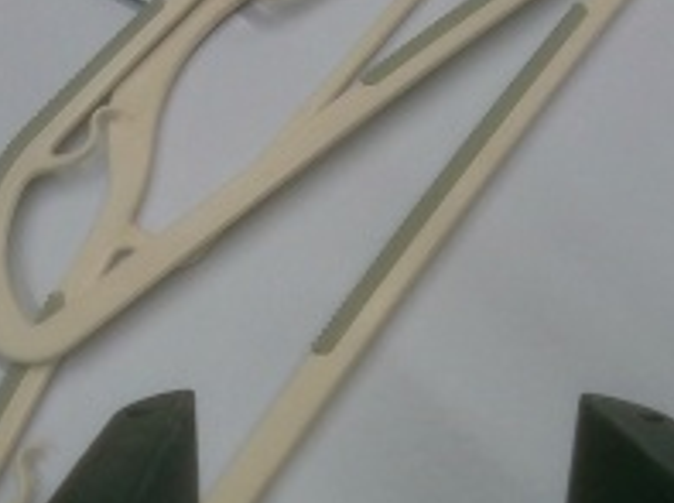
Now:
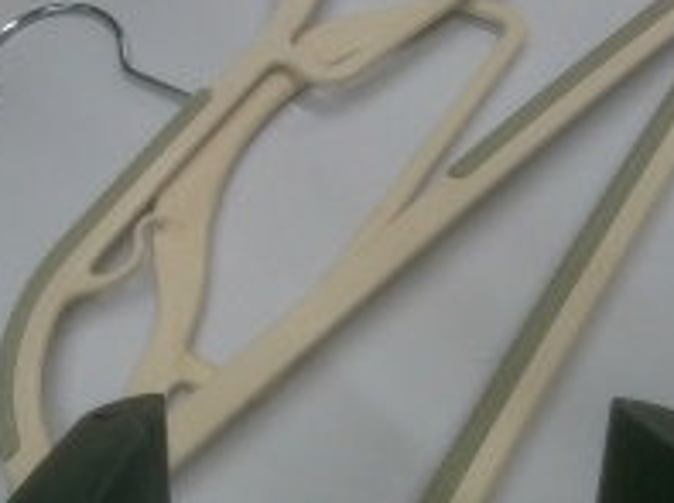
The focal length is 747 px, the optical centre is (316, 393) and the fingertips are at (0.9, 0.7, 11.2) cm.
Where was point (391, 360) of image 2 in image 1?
[300, 235]
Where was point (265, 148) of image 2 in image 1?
[209, 53]
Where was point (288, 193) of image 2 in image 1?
[227, 93]
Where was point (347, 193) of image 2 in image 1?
[277, 94]
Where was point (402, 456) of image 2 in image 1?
[303, 310]
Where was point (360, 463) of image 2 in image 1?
[267, 317]
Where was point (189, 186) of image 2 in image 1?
[141, 83]
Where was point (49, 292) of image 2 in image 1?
[16, 168]
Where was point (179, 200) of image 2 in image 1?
[131, 94]
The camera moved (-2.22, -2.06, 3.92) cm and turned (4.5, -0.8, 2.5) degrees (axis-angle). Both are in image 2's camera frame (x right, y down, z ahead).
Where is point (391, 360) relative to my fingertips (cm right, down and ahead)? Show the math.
In image 1: (300, 235)
Lens distortion: small
Without the rotation = (300, 235) rotated by (-4.5, 0.8, -2.5) degrees = (305, 296)
Shift in x = 305 − 391 = -86 px
Pixels from centre = 305 − 316 = -11 px
Depth = (focal length × move right − pixels from centre × move ahead) / shift = (747 × (-2.22) − (-11) × 3.92) / (-86) = (-1658.34 − (-43.12)) / (-86) = -1615.22 / (-86) = 18.8 cm
Right of the camera = (x − centre x) × depth / focal length = (391 − 316) × 18.8 / 747 = 1.9 cm
Down from the camera = (y − centre y) × depth / focal length = (360 − 393) × 18.8 / 747 = -0.8 cm
Offset = (right, down, depth) − fingertips = (1.9, -0.8, 18.8) − (0.9, 0.7, 11.2) = (1.0, -1.5, 7.6) cm
Would the fingertips close on that exact spot? no
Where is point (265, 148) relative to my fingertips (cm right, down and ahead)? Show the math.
In image 1: (209, 53)
Lens distortion: small
Without the rotation = (209, 53) rotated by (-4.5, 0.8, -2.5) degrees = (210, 127)
Shift in x = 210 − 265 = -55 px
Pixels from centre = 210 − 316 = -106 px
Depth = (focal length × move right − pixels from centre × move ahead) / shift = (747 × (-2.22) − (-106) × 3.92) / (-55) = (-1658.34 − (-415.52)) / (-55) = -1242.82 / (-55) = 22.6 cm
Right of the camera = (x − centre x) × depth / focal length = (265 − 316) × 22.6 / 747 = -1.5 cm
Down from the camera = (y − centre y) × depth / focal length = (148 − 393) × 22.6 / 747 = -7.4 cm
Offset = (right, down, depth) − fingertips = (-1.5, -7.4, 22.6) − (0.9, 0.7, 11.2) = (-2.4, -8.1, 11.4) cm
Would the fingertips close on that exact spot? no
